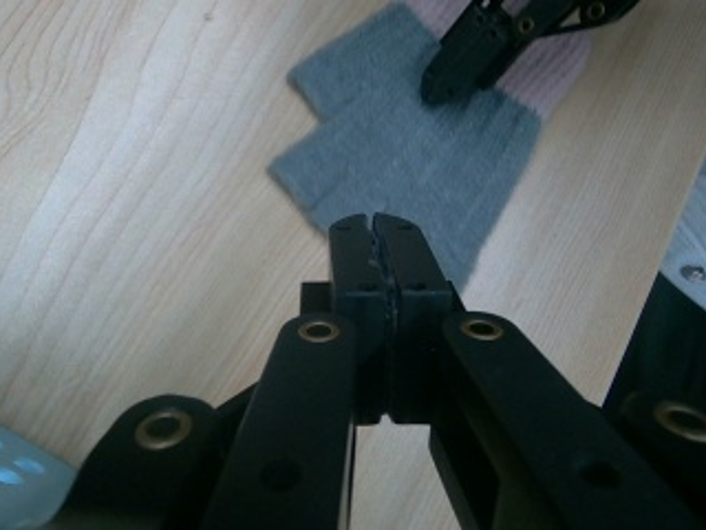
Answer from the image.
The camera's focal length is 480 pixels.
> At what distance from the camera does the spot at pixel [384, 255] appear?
103 mm
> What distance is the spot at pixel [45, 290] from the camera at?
171 mm
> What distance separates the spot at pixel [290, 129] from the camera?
203 mm
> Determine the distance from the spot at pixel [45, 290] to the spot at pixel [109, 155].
57 mm
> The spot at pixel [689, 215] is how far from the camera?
251 mm
